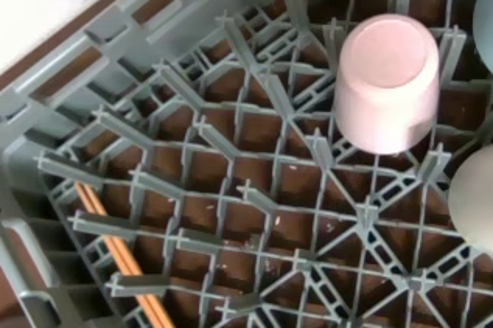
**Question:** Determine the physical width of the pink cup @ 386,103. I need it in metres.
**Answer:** 0.060

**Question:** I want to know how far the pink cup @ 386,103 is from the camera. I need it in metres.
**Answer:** 0.296

